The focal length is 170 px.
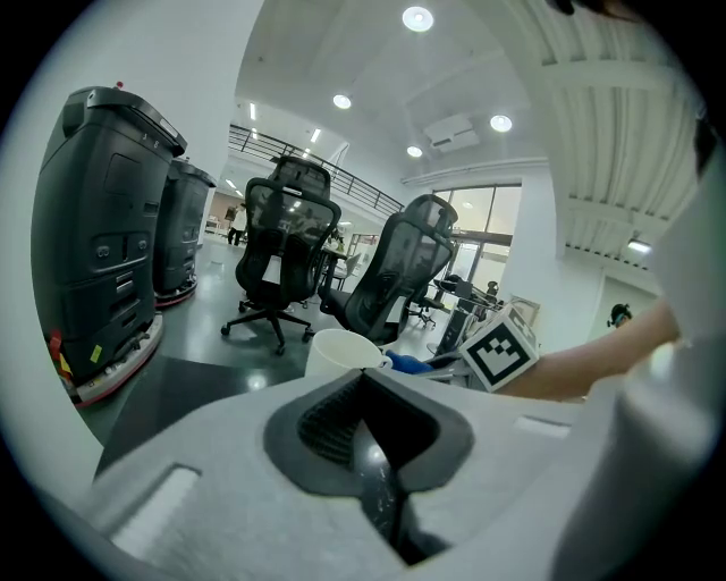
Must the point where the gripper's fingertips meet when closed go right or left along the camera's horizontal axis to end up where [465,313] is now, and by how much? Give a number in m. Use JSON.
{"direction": "right", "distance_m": 0.203}

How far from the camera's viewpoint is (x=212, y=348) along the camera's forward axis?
76.8cm

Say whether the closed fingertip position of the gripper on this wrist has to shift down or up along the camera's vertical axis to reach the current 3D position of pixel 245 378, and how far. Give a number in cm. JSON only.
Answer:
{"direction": "down", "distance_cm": 5.8}

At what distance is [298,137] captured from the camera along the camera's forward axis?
14.138 feet

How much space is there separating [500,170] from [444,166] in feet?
6.167

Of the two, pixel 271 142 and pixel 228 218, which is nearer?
pixel 271 142

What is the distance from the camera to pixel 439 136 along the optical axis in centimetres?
388.7

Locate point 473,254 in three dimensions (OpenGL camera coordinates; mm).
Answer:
(3382, 992, -4648)

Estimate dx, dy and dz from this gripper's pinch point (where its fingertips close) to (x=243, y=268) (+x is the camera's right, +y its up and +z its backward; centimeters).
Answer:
(-70.3, 16.3, -76.7)

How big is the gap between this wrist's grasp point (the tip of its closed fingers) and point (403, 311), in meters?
0.861

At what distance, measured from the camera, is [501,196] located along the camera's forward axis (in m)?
3.998

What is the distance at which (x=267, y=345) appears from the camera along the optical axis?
1022 millimetres

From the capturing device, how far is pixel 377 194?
559.1 cm

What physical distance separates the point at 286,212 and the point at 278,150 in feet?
18.320

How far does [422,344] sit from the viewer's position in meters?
2.096

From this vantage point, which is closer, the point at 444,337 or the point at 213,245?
the point at 444,337

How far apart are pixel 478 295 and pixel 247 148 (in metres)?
6.226

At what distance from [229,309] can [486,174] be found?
6746mm

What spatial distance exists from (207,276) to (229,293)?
519 millimetres

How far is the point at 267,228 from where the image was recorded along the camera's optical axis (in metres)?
0.834

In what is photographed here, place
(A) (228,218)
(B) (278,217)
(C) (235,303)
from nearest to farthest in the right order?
(B) (278,217), (C) (235,303), (A) (228,218)

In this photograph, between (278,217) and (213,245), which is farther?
(213,245)

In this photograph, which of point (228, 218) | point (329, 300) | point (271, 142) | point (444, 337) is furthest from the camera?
point (228, 218)

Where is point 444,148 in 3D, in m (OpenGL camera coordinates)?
(2.681, 4.593, -4.402)

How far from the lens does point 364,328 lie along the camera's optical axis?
2.823 feet

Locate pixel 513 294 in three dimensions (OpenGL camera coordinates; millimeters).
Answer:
(3672, -178, -3384)

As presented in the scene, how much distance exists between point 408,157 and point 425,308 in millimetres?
5712
